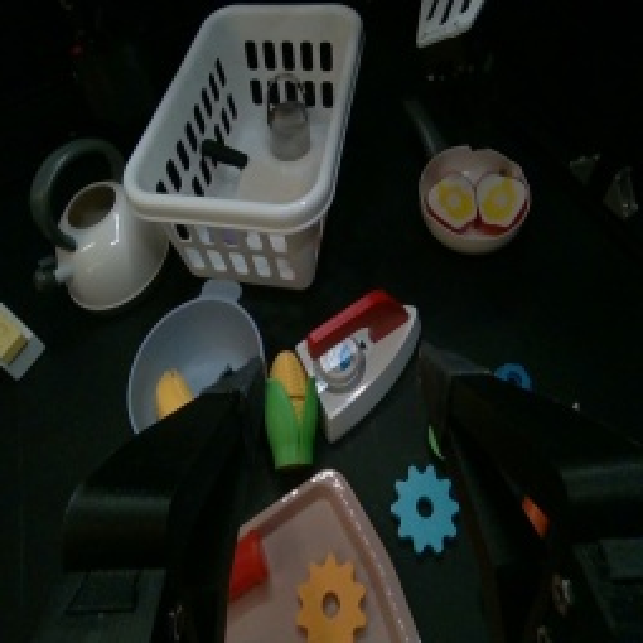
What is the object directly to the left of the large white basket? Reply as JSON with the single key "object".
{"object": "kettle"}
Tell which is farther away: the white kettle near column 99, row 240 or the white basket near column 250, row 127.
the white basket
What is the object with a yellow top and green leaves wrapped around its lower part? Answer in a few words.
a toy corn cob
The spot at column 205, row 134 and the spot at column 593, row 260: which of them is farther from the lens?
the spot at column 205, row 134
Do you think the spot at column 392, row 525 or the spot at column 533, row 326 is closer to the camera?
the spot at column 392, row 525
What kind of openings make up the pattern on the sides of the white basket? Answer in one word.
slots
